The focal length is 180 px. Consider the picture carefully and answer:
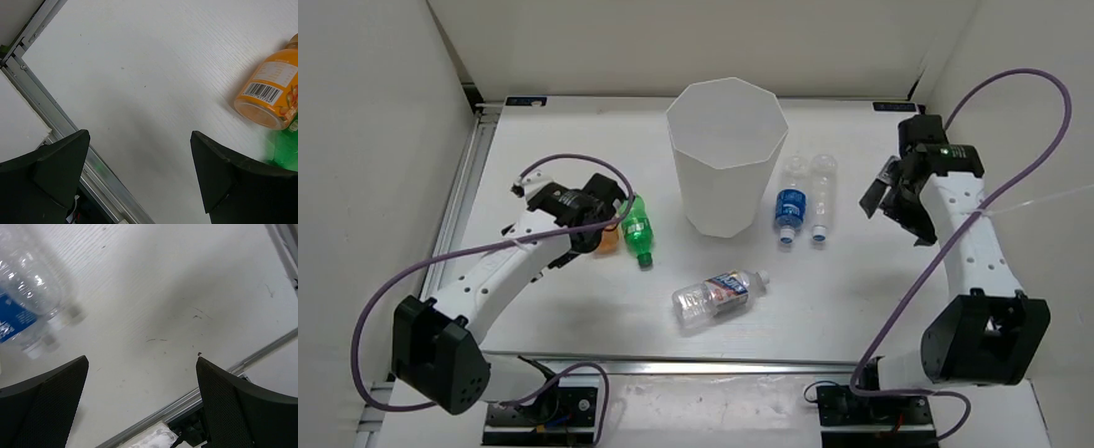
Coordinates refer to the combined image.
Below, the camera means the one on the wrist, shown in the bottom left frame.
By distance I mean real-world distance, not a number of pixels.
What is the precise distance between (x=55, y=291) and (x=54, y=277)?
2.0cm

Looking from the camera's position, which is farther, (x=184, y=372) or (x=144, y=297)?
(x=184, y=372)

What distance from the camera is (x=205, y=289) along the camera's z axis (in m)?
0.282

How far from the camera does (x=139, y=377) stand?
0.353 metres

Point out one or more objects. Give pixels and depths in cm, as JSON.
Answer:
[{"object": "blue label", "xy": [9, 322], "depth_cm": 24.0}]

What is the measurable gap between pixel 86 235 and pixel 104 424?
37.4cm

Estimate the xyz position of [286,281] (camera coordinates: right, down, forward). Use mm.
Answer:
(214, -89, 280)

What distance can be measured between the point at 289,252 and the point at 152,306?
0.700 feet

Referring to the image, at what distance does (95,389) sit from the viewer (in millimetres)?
364

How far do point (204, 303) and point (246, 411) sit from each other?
241 mm

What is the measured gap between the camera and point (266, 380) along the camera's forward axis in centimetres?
36.0

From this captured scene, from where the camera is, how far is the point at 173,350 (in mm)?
329

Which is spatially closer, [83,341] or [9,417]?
[9,417]

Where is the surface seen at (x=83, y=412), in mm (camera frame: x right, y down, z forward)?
(-142, 160, 393)

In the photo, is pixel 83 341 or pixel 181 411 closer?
pixel 83 341

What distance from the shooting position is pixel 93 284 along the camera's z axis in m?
0.274

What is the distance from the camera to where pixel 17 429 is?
2.81 inches

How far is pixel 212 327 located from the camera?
0.310 metres
